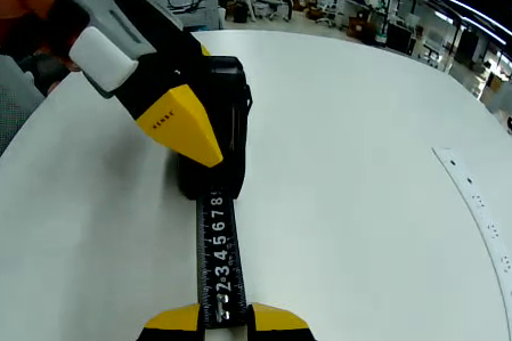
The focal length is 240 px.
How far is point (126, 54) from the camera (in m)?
0.09
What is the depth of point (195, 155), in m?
0.13
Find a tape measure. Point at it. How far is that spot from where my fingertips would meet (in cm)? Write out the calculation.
Where the fingertips would meet: at (237, 301), depth ≈ 12.5 cm
Tape measure: at (221, 292), depth ≈ 11.6 cm
Ahead = object depth - fingertip depth = 11.6 - 12.5 = -0.9 cm
Right of the fingertips ≈ -0.9 cm
Down from the fingertips ≈ -1.0 cm
Distance = √(ahead² + right² + down²) = √((-0.9)² + (-0.9)² + (-1.0)²) = 1.6 cm
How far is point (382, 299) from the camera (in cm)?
12.4
